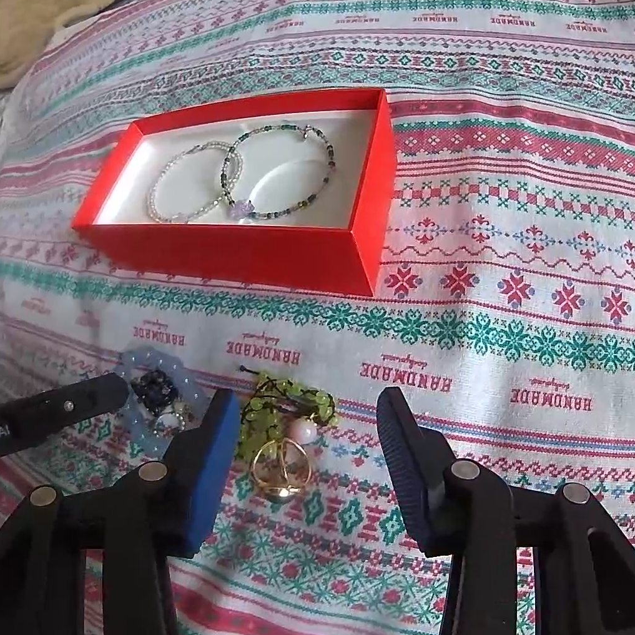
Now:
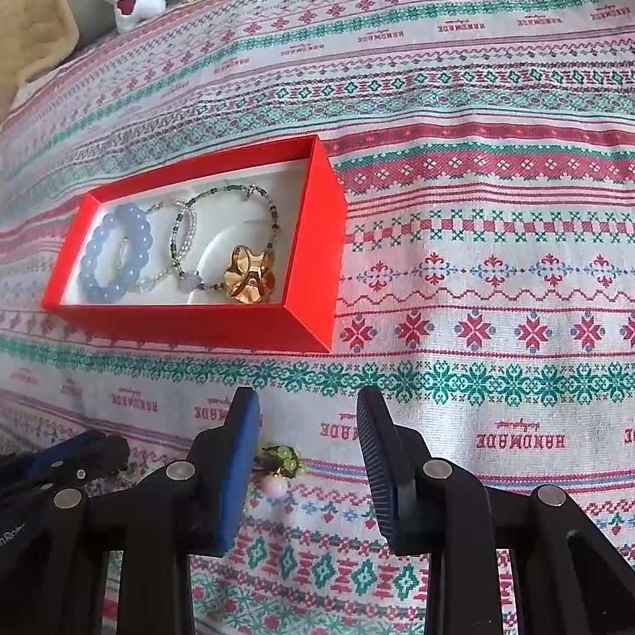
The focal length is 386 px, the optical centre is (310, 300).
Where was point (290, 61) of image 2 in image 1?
[345, 29]
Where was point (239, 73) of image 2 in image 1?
[293, 34]
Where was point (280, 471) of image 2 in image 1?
[313, 417]
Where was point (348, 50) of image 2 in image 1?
[403, 26]
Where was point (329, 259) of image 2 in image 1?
[380, 208]
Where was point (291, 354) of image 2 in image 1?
[333, 295]
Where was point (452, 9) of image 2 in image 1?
[505, 4]
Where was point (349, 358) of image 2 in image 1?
[392, 303]
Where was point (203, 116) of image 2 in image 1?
[256, 67]
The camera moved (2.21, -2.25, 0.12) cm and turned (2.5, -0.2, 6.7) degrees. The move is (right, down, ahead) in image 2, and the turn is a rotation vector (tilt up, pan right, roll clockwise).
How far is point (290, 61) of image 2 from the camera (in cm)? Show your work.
Same point in image 1: (345, 29)
Lens distortion: too large to triangulate
Depth: about 28.7 cm
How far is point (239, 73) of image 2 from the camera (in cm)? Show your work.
Same point in image 1: (293, 34)
Lens distortion: too large to triangulate
Depth: about 30.0 cm
